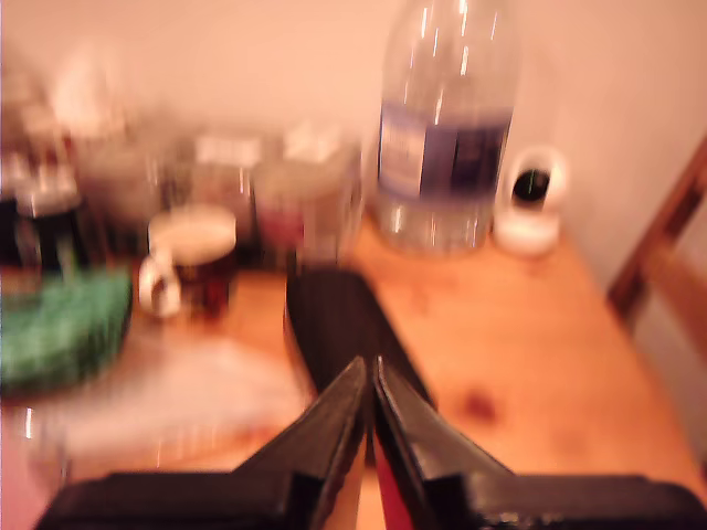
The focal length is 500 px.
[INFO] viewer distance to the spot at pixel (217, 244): 477 mm
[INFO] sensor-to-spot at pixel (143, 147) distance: 580 mm
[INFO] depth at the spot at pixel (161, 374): 430 mm
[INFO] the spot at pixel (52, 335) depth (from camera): 400 mm
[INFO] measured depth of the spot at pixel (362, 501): 339 mm
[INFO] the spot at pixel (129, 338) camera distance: 471 mm
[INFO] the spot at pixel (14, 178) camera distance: 510 mm
